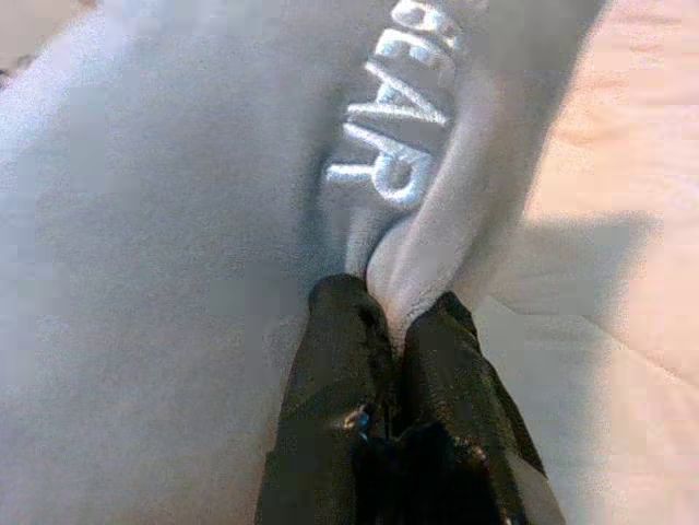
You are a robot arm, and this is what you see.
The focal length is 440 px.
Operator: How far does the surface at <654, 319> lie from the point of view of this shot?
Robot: 26.3 centimetres
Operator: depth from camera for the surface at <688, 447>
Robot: 21.2 centimetres
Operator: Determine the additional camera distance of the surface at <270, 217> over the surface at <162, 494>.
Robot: 2.6 centimetres
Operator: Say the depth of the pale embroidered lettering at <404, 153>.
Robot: 9.6 centimetres
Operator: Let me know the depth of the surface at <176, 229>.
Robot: 9.4 centimetres
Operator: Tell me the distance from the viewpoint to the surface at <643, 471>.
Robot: 21.3 centimetres
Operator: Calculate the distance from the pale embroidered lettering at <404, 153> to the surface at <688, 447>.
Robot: 22.2 centimetres
